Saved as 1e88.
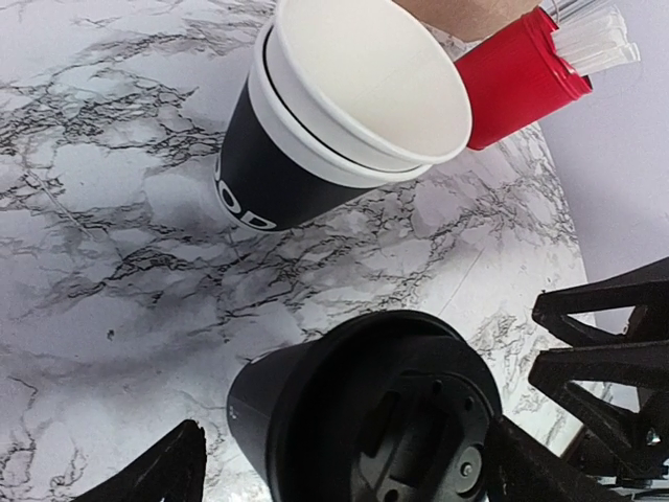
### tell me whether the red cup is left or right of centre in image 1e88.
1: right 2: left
1

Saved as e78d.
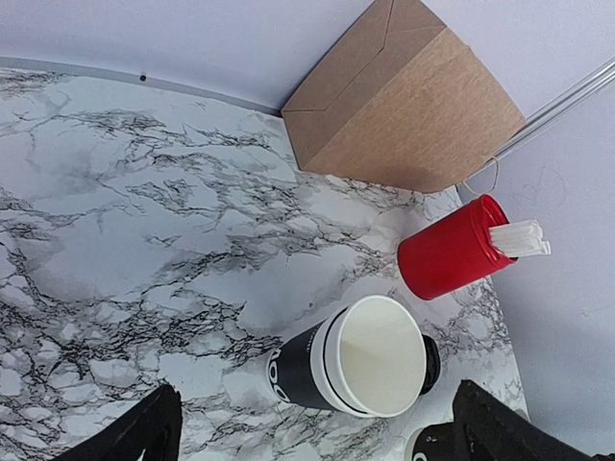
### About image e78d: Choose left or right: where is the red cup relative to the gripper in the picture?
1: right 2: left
1

